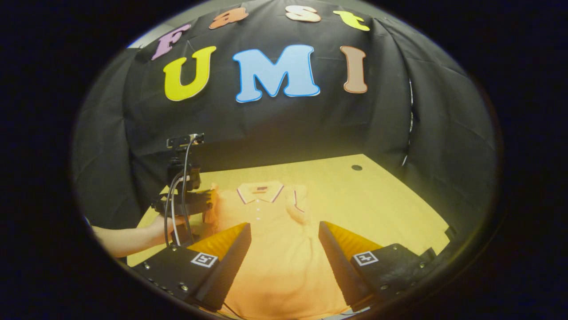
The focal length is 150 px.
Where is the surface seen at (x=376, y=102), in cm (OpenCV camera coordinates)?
(48.2, -36.7, 55.9)

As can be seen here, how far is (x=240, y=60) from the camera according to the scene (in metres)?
0.416

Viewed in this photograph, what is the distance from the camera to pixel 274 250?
28.7 centimetres

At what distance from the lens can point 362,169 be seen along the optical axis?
609 millimetres

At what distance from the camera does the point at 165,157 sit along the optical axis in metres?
0.550

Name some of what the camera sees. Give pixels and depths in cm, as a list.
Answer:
- orange polo shirt [275, 249]: 29.2 cm

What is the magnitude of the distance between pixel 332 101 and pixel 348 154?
13.61 inches

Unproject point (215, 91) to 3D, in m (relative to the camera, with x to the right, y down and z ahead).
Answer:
(-0.288, -0.343, 0.472)

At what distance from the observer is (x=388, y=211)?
35.5cm

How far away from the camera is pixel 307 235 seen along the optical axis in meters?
0.328

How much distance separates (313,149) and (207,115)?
53.2 centimetres

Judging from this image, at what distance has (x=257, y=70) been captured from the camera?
0.451 metres

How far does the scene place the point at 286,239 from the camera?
32.0cm

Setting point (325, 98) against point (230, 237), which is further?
point (325, 98)

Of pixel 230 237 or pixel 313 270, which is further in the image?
pixel 313 270

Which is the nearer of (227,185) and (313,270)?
(313,270)

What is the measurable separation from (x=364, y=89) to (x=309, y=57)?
1.034 ft

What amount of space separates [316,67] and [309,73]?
0.049 meters
